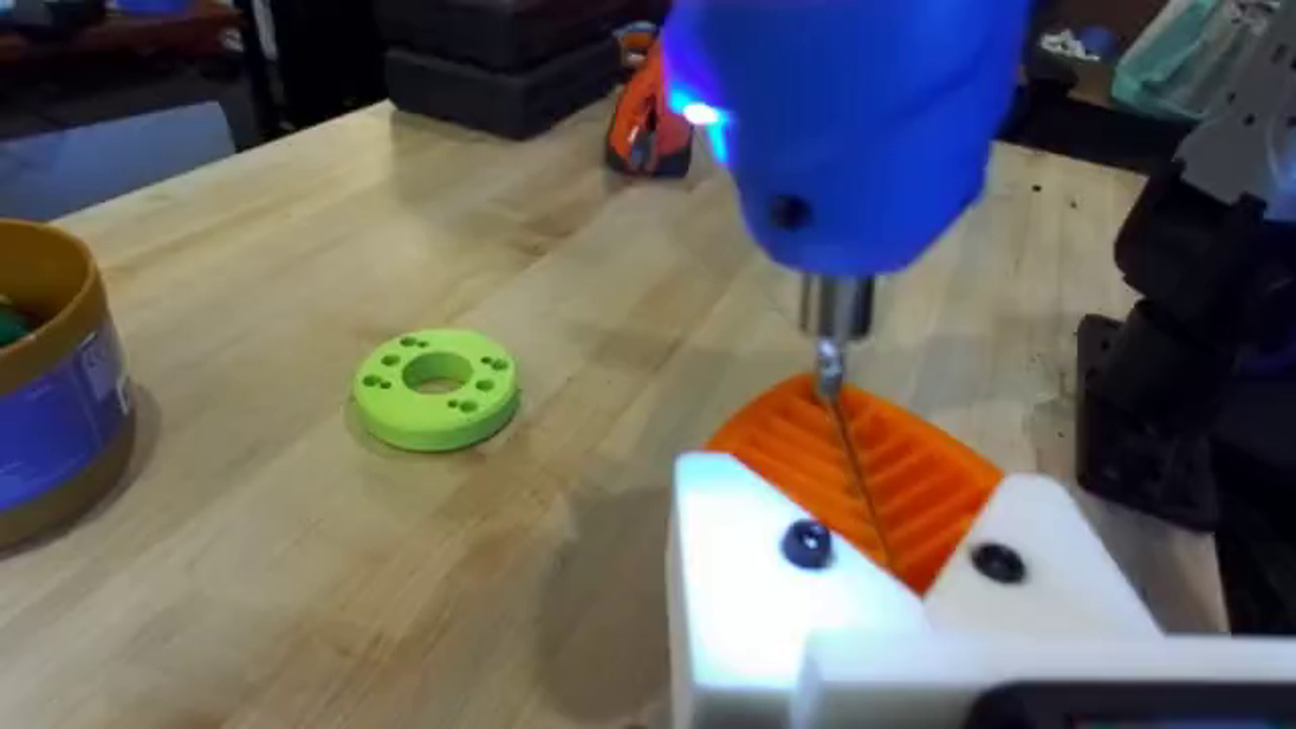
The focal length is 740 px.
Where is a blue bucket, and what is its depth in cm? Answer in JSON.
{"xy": [41, 406], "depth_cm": 29.3}
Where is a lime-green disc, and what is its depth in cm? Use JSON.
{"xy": [436, 385], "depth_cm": 42.9}
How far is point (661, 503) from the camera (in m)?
0.376
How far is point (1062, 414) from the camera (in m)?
0.469
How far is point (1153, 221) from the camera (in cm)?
38.4
